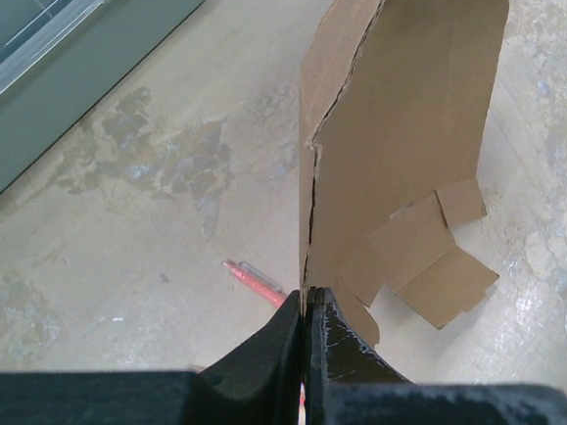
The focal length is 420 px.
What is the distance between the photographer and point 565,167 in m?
0.379

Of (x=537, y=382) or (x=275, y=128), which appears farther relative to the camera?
(x=275, y=128)

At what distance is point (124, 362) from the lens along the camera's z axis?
1.251 feet

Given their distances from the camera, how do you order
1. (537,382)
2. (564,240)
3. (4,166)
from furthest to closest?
(4,166) → (564,240) → (537,382)

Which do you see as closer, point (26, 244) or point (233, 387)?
point (233, 387)

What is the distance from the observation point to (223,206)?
40.8 cm

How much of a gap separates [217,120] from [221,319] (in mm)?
193

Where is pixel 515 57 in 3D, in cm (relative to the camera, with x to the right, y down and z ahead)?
(24.2, -16.2, 41.4)

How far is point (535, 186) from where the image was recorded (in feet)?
1.240

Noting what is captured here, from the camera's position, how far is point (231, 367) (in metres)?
0.080

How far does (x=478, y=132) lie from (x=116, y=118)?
34.8 cm

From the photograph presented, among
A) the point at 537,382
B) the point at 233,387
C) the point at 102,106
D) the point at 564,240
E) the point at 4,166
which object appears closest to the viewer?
the point at 233,387

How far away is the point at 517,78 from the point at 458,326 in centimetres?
25.9

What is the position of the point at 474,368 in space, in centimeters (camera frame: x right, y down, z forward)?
(16.6, 13.7, 34.5)

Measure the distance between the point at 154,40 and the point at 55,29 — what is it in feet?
0.386

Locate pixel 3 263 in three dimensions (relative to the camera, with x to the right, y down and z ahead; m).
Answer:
(-0.256, 0.048, 0.418)

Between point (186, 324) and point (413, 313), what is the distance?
20.3 centimetres

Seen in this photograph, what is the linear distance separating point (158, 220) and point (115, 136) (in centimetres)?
9.9

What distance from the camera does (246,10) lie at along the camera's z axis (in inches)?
18.15

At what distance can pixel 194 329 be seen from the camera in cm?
38.2

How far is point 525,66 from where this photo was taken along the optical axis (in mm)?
410

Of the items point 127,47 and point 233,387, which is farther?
point 127,47

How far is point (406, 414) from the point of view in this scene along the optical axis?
1.19 inches
